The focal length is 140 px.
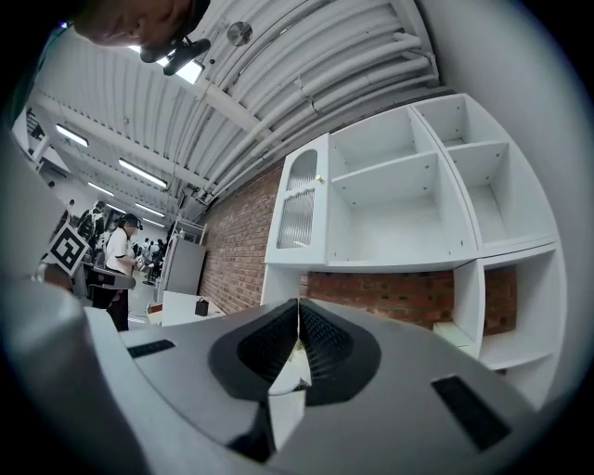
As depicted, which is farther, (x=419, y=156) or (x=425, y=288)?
(x=425, y=288)

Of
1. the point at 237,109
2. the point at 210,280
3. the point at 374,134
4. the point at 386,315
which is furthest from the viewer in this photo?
the point at 210,280

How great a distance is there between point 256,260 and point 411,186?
1.217m

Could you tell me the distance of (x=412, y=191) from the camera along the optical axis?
18.98 inches

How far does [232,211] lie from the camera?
2.096 m

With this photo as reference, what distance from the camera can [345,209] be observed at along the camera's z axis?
24.52 inches

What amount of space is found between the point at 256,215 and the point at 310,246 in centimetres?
116.5

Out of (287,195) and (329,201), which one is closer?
(329,201)

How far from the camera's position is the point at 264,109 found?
1362mm

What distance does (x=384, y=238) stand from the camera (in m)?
0.558

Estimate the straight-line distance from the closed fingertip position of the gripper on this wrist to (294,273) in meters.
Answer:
0.649

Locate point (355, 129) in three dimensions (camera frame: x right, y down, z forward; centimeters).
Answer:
(28.3, -51.3, 57.5)

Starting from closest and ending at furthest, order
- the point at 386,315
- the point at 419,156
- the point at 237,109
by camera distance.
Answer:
1. the point at 419,156
2. the point at 386,315
3. the point at 237,109

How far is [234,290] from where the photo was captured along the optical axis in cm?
131.3

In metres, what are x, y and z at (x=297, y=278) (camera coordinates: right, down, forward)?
(-0.008, 0.253, 0.747)

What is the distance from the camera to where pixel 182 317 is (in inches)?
33.60

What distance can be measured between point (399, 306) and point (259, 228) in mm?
1264

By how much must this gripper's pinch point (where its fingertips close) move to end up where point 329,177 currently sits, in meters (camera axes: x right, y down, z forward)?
(0.127, -0.273, 0.426)

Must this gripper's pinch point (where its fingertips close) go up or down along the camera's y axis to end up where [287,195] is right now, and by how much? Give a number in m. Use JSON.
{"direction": "up", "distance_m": 0.235}

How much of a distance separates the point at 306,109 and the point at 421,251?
4.452 ft

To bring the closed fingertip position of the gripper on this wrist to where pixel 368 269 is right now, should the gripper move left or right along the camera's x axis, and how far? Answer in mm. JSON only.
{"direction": "right", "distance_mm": 237}

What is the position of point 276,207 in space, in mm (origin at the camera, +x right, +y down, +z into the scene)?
(-114, -127, 690)

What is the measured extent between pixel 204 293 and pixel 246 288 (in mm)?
1277

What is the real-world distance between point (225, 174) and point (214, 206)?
4.509 feet

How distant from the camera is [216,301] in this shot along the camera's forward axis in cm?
151.1

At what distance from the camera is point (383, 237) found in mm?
562

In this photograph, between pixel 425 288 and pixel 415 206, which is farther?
pixel 415 206
